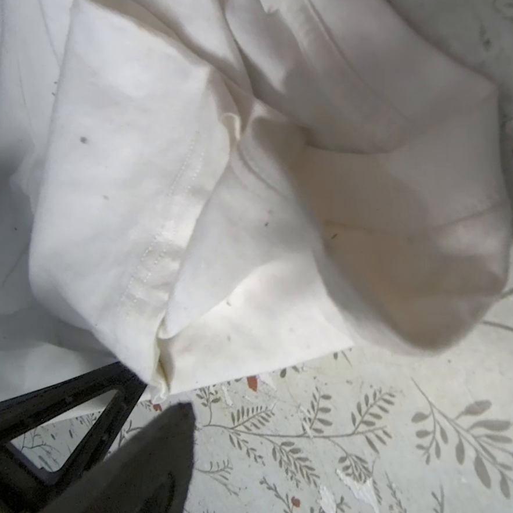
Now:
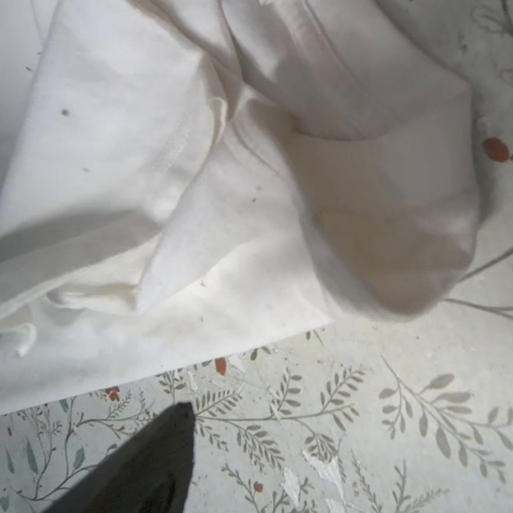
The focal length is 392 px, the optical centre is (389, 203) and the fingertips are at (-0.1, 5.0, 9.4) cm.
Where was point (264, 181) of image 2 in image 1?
[273, 205]
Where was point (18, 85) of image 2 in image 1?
[45, 111]
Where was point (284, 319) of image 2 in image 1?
[309, 341]
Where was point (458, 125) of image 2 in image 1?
[484, 132]
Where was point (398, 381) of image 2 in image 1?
[430, 406]
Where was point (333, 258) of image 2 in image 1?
[345, 286]
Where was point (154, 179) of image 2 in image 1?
[173, 202]
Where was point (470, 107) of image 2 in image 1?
[496, 110]
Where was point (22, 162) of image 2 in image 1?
[49, 190]
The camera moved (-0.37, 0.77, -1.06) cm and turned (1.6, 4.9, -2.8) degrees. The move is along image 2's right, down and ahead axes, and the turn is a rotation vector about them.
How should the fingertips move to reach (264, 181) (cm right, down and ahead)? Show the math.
Same point in image 1: (273, 205)
Lens distortion: small, but non-square pixels can throw off triangulation
Depth ≈ 11.2 cm
Right of the camera = (x − centre x) × depth ÷ focal length = (264 − 389) × 11.2 ÷ 392 = -3.6 cm
Down from the camera = (y − centre y) × depth ÷ focal length = (181 − 203) × 11.2 ÷ 392 = -0.6 cm
Offset = (right, down, depth) − fingertips = (-3.6, -0.6, 11.2) − (-0.1, 5.0, 9.4) = (-3.5, -5.6, 1.8) cm
Between the fingers? no
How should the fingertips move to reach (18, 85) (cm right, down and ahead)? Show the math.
Same point in image 1: (45, 111)
Lens distortion: small
Without the rotation = (45, 111) rotated by (-1.6, -4.9, 2.8) degrees = (-11, 96)
Shift in x = -11 − 18 = -29 px
Pixels from centre = -11 − 389 = -400 px
Depth = (focal length × move right − pixels from centre × move ahead) ÷ shift = (392 × (-0.37) − (-400) × (-1.06)) ÷ (-29) = (-145.04 − 424) ÷ (-29) = -569.04 ÷ (-29) = 19.6 cm
Right of the camera ≈ -18.6 cm
Down from the camera ≈ -5.6 cm
Offset = (right, down, depth) − fingertips = (-18.6, -5.6, 19.6) − (-0.1, 5.0, 9.4) = (-18.5, -10.6, 10.2) cm
Between the fingers? no
